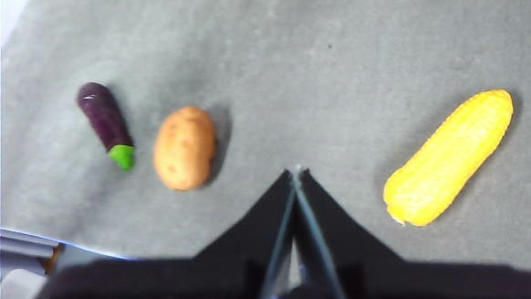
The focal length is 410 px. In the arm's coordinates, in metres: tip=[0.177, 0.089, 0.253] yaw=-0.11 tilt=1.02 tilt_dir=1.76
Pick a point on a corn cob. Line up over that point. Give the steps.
Corn cob: at (449, 156)
Going straight down, the gripper lands at: (430, 289)
Error right in the picture ≈ 0.036 m
Error up in the picture ≈ 0.080 m
Picture right, in the arm's axes = (cos(yaw), sin(yaw)) = (cos(-0.11), sin(-0.11)) = (0.994, -0.110)
Picture up, in the arm's axes = (-sin(yaw), cos(yaw)) = (0.110, 0.994)
Move = error right × picture right + error up × picture up = 0.036 × (0.994, -0.110) + 0.080 × (0.110, 0.994) = (0.045, 0.076) m
Target = tip + move = (0.177, 0.089) + (0.045, 0.076) = (0.222, 0.165) m
Distance to move = √(0.045² + 0.076²) = 0.088 m
Lined up before moving (within 0.02 m)? 0.088 ≥ 0.02, so no
